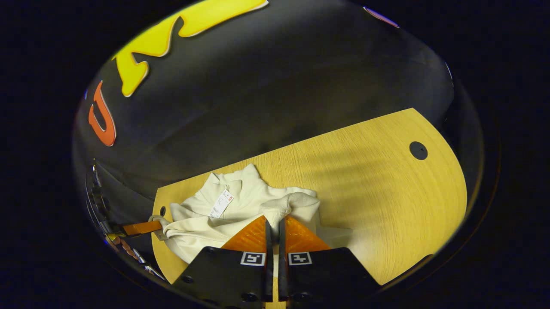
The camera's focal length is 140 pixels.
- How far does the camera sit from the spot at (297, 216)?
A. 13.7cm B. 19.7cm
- A. 13.7cm
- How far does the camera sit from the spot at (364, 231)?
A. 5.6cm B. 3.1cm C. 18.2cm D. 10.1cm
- C. 18.2cm
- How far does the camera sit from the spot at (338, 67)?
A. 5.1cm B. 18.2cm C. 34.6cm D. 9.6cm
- B. 18.2cm
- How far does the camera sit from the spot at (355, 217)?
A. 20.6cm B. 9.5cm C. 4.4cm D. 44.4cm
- A. 20.6cm
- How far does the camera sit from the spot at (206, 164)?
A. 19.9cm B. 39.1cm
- B. 39.1cm
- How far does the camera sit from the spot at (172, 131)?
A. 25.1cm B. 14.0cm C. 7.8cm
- A. 25.1cm
